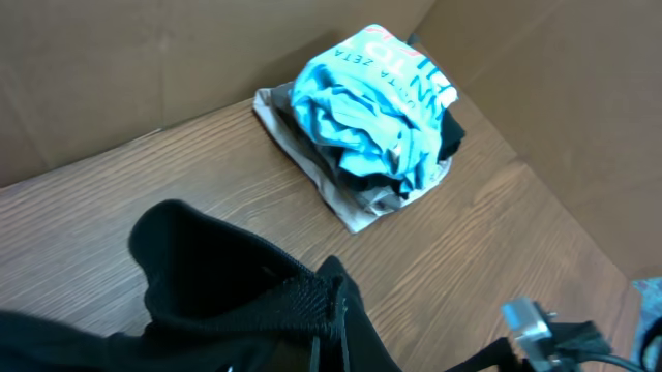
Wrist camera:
Could you tell me the width of the cloth at (373,93)? Use cm. Reply in plain English.
The width across the cloth at (373,93) works out to 22.7 cm.
